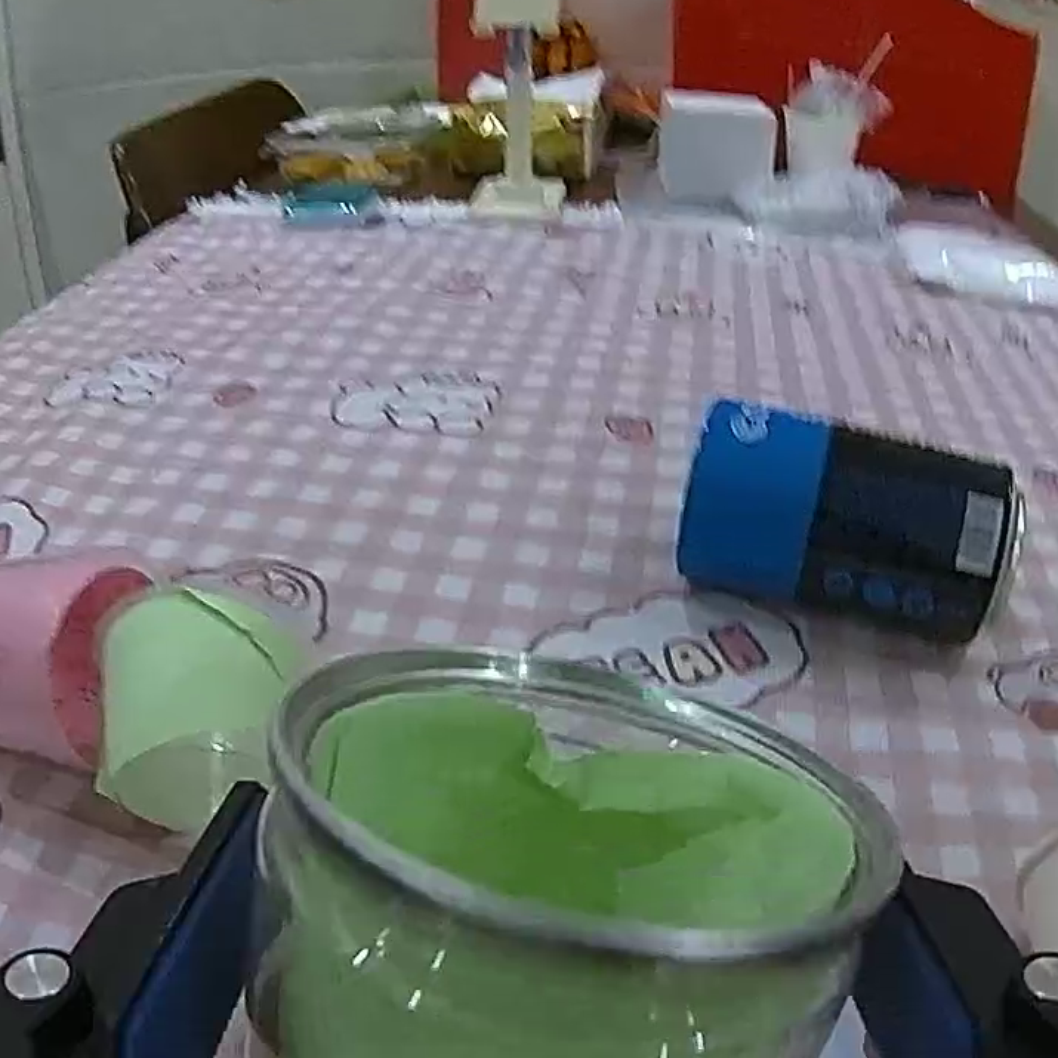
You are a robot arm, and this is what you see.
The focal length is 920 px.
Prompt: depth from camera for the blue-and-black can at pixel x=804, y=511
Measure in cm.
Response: 28.2

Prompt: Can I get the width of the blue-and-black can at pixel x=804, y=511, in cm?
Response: 6.0

